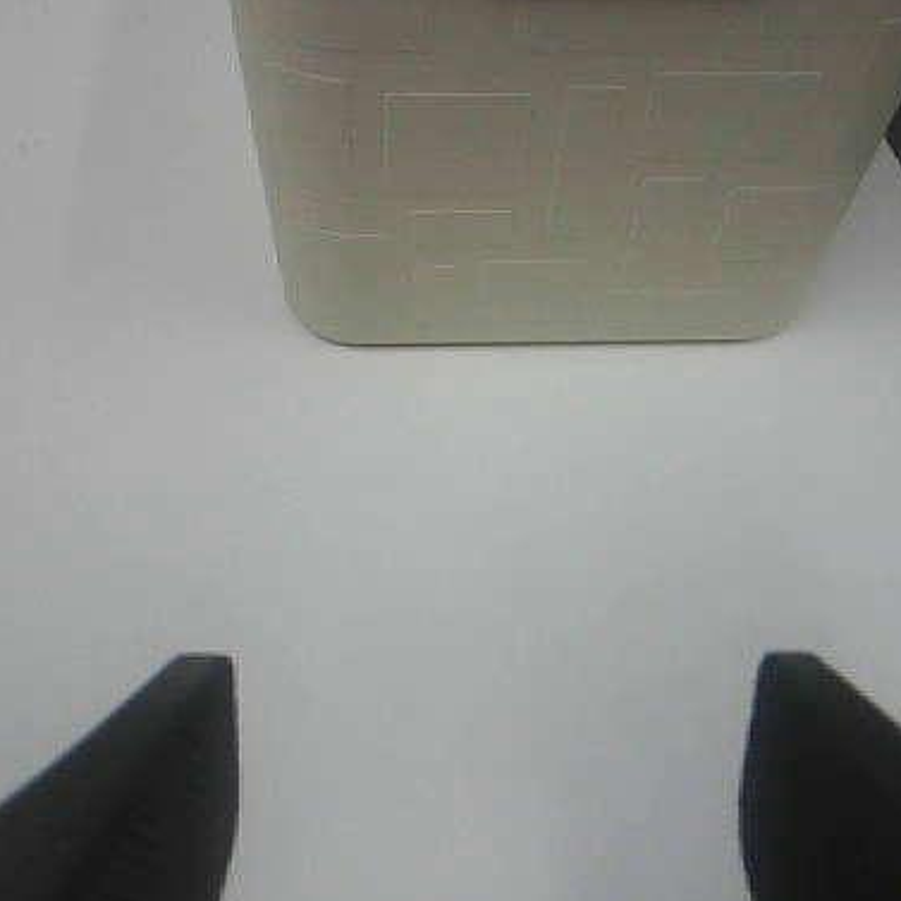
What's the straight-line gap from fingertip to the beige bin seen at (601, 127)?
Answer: 25.8 centimeters
